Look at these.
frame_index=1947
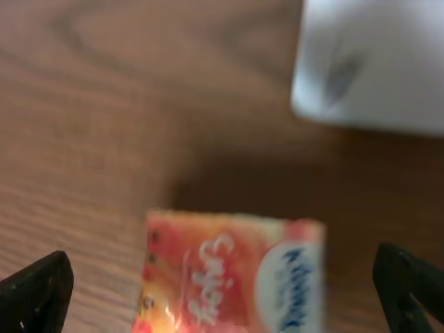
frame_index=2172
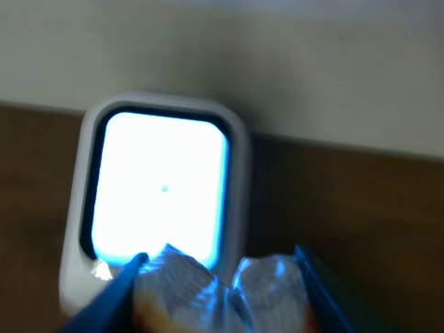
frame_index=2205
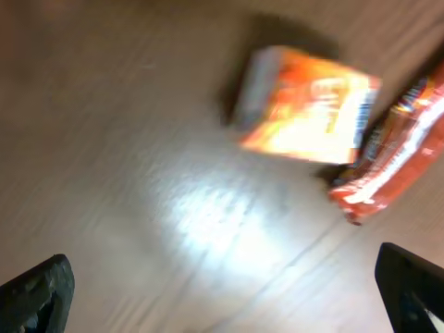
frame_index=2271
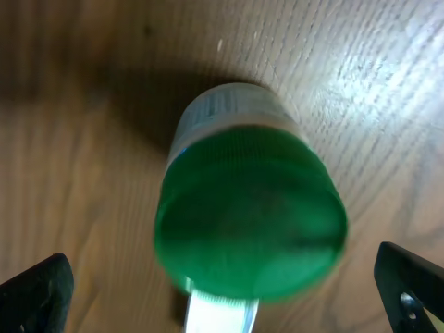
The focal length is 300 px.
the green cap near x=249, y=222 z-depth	9.0 cm
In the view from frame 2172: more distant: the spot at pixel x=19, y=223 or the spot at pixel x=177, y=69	the spot at pixel x=177, y=69
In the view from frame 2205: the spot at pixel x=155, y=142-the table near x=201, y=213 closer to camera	the spot at pixel x=155, y=142
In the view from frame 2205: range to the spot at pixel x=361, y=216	23.3 cm
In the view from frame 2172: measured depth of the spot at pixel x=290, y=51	25.3 cm
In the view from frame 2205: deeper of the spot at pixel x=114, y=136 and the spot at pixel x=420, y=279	the spot at pixel x=114, y=136
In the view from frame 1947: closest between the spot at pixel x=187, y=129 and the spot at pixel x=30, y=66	the spot at pixel x=187, y=129
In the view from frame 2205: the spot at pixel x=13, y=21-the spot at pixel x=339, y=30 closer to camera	the spot at pixel x=13, y=21
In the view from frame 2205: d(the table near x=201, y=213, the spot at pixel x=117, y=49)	10.9 cm
